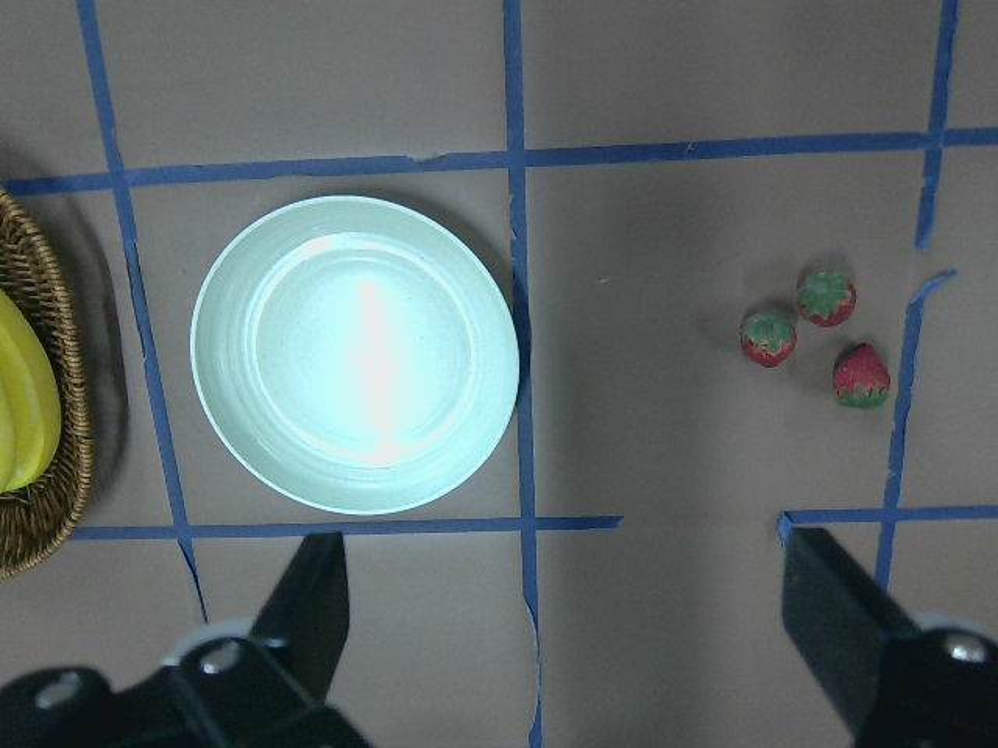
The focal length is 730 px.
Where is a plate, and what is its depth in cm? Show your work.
Location: (354, 362)
Opposite edges: (191, 355), (516, 355)
Size in pixels = 516 - 191 = 325 px
Actual size ≈ 19.7 cm
Distance = focal length × actual size / size in pixels = 730 × 19.7 / 325 = 44.2 cm
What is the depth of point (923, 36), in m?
0.398
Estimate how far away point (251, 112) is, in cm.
42.2
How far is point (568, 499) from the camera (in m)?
0.487
